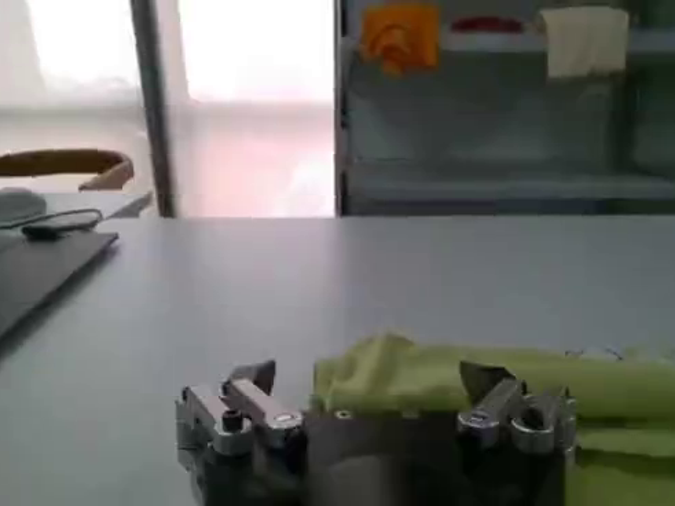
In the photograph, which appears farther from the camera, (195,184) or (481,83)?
(195,184)

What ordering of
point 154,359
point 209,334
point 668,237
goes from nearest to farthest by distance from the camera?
1. point 154,359
2. point 209,334
3. point 668,237

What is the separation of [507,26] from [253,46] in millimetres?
873

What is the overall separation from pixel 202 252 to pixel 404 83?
3.749ft

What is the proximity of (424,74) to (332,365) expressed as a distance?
1350 mm

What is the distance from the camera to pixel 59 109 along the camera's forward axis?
1729mm

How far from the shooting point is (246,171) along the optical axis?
176.6cm

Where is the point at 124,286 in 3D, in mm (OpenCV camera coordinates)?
(-201, 32, 428)

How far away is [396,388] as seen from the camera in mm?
265

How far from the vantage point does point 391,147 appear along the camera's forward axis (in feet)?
4.996

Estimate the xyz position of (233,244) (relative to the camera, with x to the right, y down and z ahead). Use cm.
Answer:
(-12.5, -1.1, 54.5)

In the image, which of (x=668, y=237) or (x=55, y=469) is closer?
(x=55, y=469)

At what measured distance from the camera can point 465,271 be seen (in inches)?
17.94

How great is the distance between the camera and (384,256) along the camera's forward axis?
0.501 metres

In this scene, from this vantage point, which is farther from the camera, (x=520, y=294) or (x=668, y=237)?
(x=668, y=237)

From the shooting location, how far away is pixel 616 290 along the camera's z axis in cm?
41.0

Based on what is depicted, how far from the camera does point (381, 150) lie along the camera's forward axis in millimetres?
1526

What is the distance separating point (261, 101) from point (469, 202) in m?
0.836

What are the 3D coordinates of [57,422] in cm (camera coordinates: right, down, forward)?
(-15.6, 9.4, 25.0)

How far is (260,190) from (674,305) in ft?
5.097

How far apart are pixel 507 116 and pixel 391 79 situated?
1.335 ft

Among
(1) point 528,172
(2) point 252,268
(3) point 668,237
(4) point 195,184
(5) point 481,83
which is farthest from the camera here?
(4) point 195,184

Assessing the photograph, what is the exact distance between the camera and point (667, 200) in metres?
1.247
